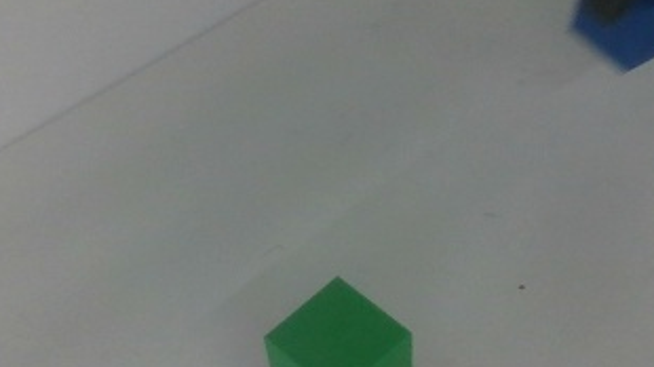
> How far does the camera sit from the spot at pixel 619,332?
566 mm
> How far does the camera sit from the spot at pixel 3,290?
629 mm
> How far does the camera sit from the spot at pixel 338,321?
455 mm
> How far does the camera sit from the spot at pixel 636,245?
610 mm
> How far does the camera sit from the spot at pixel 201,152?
711 mm
